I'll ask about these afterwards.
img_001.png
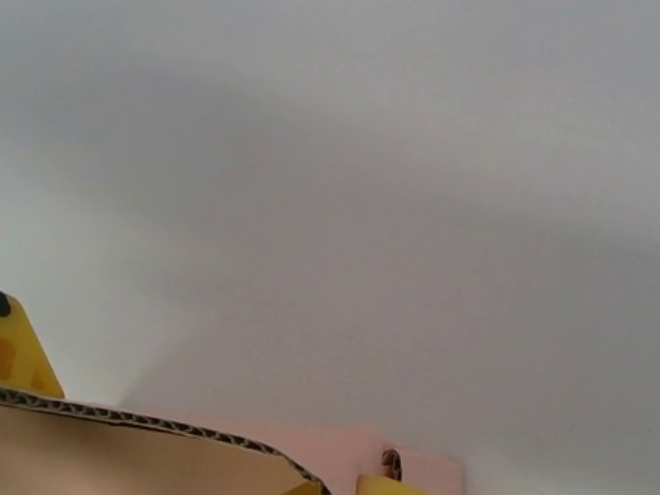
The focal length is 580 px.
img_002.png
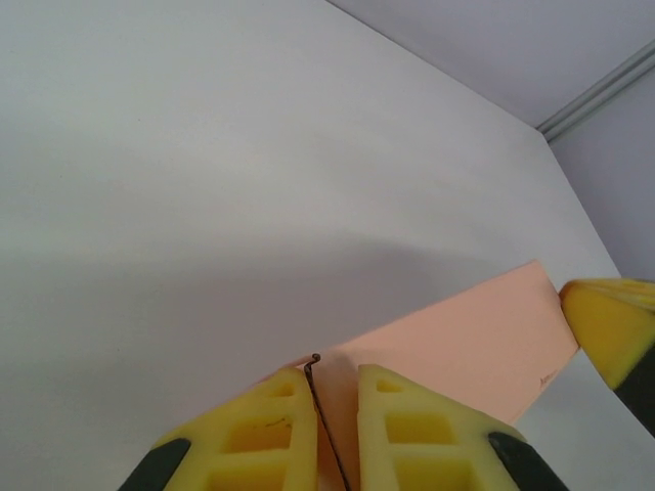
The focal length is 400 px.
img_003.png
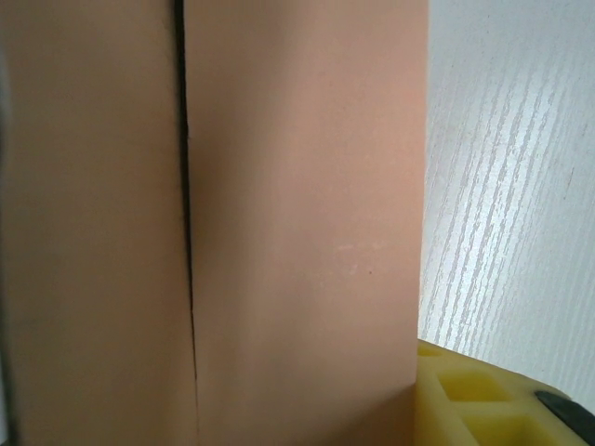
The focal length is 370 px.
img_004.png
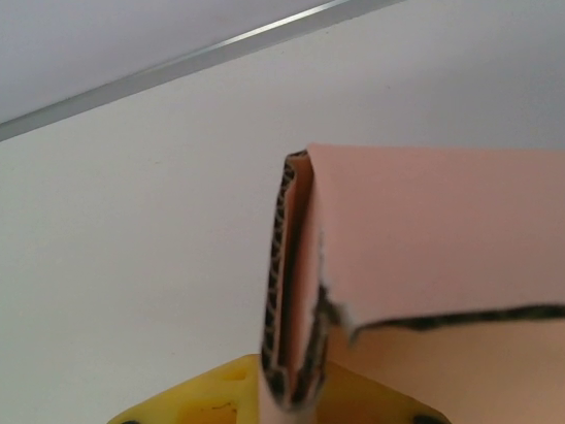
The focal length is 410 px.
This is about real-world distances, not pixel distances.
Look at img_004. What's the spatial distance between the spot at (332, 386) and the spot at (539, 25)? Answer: 34.3 centimetres.
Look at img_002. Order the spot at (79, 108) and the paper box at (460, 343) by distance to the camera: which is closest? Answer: The paper box at (460, 343).
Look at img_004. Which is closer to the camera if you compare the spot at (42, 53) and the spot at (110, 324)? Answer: The spot at (110, 324).
